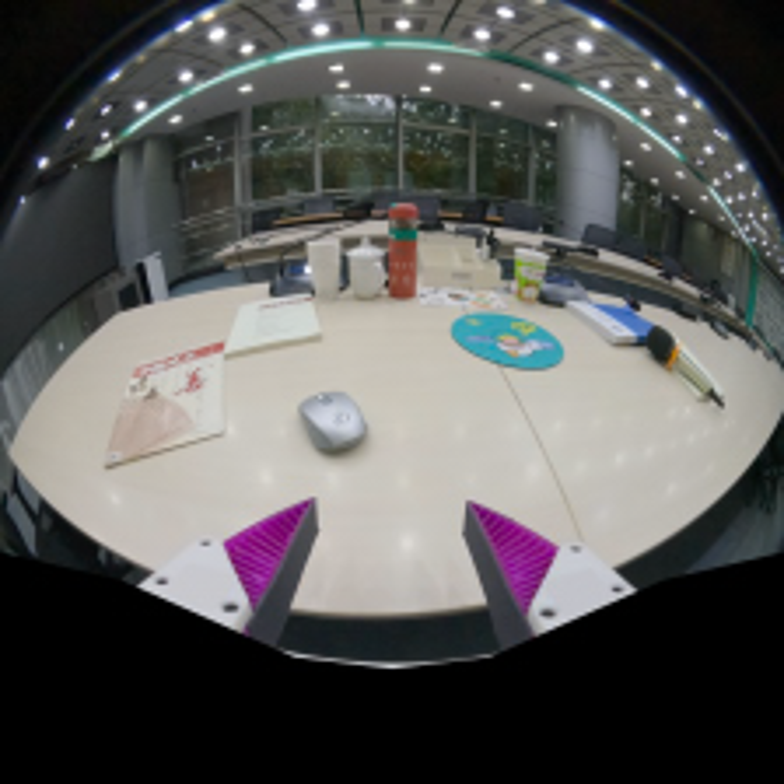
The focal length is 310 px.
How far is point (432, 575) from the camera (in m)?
0.210
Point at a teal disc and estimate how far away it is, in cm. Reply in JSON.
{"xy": [509, 341], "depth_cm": 52.6}
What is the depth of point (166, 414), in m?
0.351
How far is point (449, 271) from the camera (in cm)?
75.1
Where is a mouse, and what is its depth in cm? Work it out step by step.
Location: (334, 421)
Edge pixels: (306, 433), (358, 412)
Apparent size = √((358 - 306)² + (433 - 412)²) = 56 px
Real size ≈ 6.1 cm
Depth = focal length · real size / apparent size = 310 · 6.1 / 56 = 33.8 cm
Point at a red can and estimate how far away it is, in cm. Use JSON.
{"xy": [404, 253], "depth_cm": 62.9}
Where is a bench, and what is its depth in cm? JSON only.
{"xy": [456, 439], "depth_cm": 33.6}
